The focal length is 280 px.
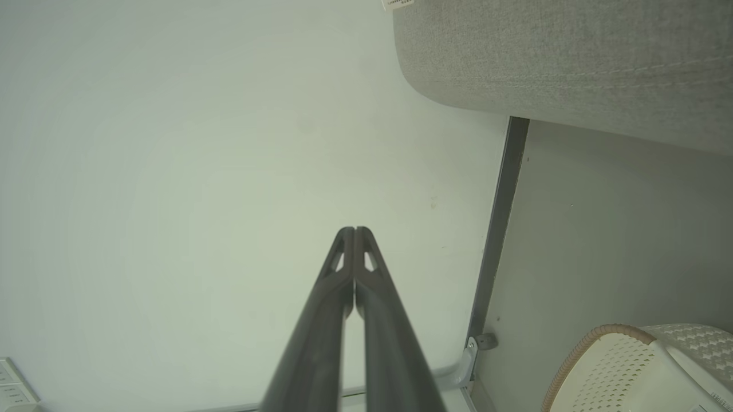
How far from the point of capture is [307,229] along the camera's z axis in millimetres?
657

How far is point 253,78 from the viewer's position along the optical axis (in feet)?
1.631

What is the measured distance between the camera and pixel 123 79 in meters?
0.456

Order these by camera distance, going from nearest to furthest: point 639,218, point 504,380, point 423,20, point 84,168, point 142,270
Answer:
1. point 423,20
2. point 639,218
3. point 84,168
4. point 142,270
5. point 504,380

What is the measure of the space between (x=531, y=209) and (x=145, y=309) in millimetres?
976

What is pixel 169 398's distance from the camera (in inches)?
32.71

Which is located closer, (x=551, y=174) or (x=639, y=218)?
(x=639, y=218)

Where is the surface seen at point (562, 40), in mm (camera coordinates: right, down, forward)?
(109, -104, 148)

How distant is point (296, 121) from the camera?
1.788ft

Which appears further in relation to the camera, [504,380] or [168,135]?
[504,380]

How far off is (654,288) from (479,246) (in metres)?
0.393

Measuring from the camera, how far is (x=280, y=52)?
0.486 meters

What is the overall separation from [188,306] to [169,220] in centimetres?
24.4

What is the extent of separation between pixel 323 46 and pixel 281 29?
0.074 metres

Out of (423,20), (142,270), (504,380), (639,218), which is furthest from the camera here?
(504,380)

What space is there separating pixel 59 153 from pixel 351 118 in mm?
545

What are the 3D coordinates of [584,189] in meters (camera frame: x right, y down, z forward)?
(0.421, -0.074, 0.523)

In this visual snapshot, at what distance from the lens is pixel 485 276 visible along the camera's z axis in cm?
82.9

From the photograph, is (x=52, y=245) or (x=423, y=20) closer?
(x=423, y=20)

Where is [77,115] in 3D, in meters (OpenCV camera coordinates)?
(-0.504, -0.198, 0.462)

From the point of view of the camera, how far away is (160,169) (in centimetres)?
53.5

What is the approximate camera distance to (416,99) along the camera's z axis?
1.860 ft

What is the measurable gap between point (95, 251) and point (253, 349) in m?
0.455
